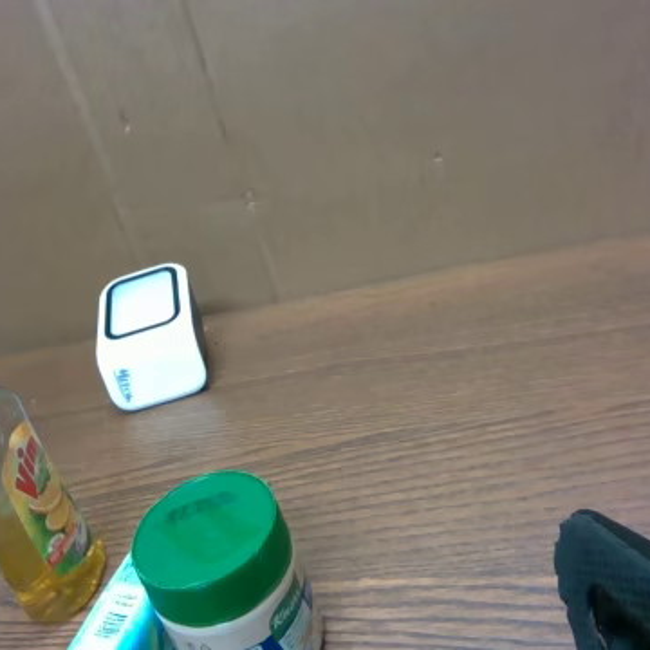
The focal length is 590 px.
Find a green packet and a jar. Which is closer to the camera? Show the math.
Green packet: pixel (121, 620), depth ≈ 26.2 cm
Jar: pixel (213, 551), depth ≈ 23.7 cm
Comparison: 23.7 < 26.2
Answer: jar
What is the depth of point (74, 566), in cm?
33.3
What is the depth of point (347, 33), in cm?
52.5
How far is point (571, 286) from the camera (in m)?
0.511
